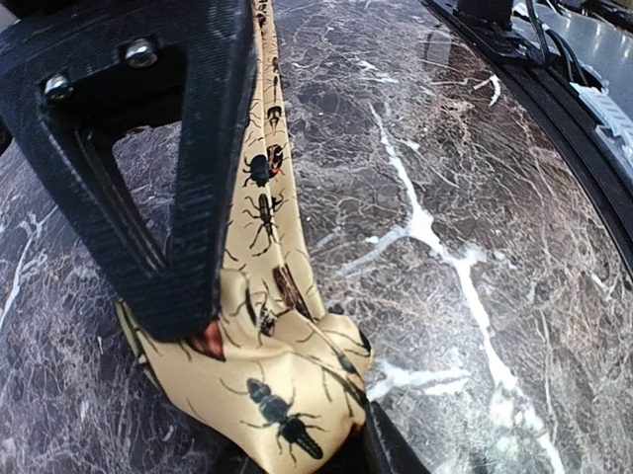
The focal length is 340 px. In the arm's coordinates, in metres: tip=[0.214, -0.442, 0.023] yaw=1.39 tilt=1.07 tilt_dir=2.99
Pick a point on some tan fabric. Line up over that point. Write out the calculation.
Tan fabric: pixel (278, 382)
Going straight down, the gripper lands at: (316, 418)
Offset right in the image ≈ -0.007 m
Offset up in the image ≈ 0.004 m
Image right, in the arm's axes = (cos(yaw), sin(yaw)) = (cos(1.39), sin(1.39)) = (0.180, 0.984)
Image up, in the arm's axes = (-sin(yaw), cos(yaw)) = (-0.984, 0.180)
Move = offset right * image right + offset up * image up = -0.007 * (0.180, 0.984) + 0.004 * (-0.984, 0.180) = (-0.005, -0.006) m
Goal = tip + move = (0.214, -0.442) + (-0.005, -0.006) = (0.209, -0.448) m
Distance to move = sqrt((-0.005)^2 + (-0.006)^2) = 0.008 m
Lined up already (within 0.02 m)? 0.008 < 0.02, so yes
